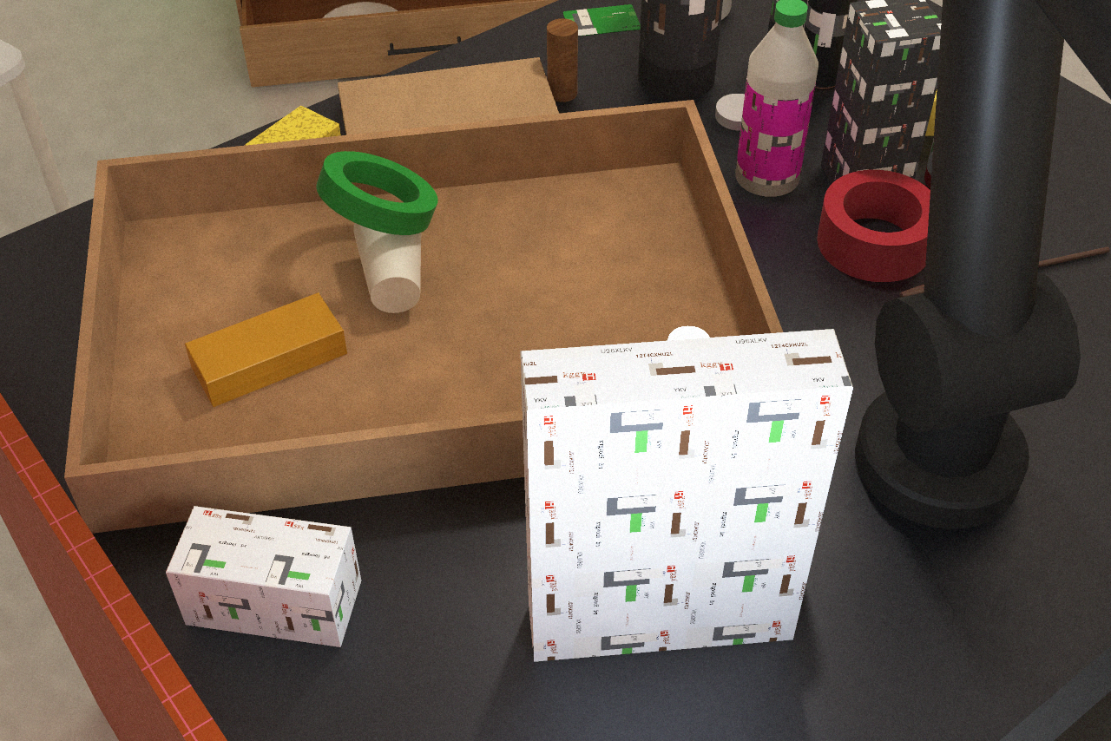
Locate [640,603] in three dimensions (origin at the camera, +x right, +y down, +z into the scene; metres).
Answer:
(0.062, 0.170, 0.987)

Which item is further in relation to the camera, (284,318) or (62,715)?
(62,715)

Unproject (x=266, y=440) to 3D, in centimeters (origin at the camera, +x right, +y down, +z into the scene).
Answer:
(-25.3, 6.1, 117.9)

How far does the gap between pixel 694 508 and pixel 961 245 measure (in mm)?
278

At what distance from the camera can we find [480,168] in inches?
55.09

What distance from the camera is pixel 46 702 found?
194.8 cm

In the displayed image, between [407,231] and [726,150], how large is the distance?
0.395 metres

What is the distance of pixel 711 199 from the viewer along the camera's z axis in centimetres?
132.2

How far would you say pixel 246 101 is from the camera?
2.919 meters

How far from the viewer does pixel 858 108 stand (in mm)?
1311

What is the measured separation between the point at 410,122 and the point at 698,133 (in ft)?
1.030

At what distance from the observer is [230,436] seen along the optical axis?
1.183 meters

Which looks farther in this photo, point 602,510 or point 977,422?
point 977,422

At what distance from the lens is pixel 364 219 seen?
4.044 feet

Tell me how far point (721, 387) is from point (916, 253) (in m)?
0.542

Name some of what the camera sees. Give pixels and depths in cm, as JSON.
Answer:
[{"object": "block", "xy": [266, 349], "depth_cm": 120.8}, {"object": "bottle", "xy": [777, 105], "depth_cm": 131.9}]

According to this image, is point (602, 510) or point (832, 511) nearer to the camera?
point (602, 510)

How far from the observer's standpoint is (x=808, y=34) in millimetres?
1487
